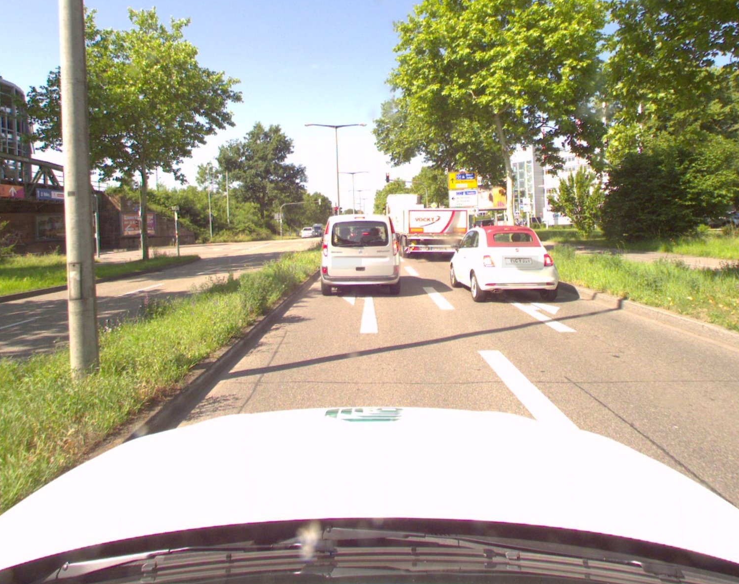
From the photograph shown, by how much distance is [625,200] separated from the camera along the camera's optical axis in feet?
76.6

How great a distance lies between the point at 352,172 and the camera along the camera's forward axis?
248ft

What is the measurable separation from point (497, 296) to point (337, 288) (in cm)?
352

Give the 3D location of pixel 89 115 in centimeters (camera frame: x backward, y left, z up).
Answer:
(-414, 255, 158)

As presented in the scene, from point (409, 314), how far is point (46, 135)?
21873 millimetres

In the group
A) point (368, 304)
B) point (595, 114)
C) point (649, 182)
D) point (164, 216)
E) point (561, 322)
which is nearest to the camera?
point (561, 322)

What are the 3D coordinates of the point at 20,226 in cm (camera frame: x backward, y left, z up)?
(-4876, 3644, 680)

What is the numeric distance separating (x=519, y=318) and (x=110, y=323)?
698cm

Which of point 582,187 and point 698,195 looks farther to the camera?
point 582,187

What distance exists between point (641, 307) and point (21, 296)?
48.9 ft

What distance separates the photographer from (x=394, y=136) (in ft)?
110

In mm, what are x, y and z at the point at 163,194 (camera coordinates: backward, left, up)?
(-59767, 26411, 12292)

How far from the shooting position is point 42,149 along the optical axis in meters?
21.7

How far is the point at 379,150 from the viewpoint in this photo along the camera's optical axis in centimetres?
3369

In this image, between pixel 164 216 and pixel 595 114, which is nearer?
pixel 595 114

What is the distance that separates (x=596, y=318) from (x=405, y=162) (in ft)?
96.2

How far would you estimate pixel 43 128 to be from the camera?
23.0 metres

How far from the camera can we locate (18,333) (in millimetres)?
7977

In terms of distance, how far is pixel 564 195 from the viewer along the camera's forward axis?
103 feet

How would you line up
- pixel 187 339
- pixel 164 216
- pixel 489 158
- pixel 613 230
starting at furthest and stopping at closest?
1. pixel 164 216
2. pixel 489 158
3. pixel 613 230
4. pixel 187 339

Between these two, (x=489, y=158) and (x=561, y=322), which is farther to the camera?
(x=489, y=158)

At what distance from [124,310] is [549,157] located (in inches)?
815

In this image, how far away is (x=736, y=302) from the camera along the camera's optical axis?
740 cm
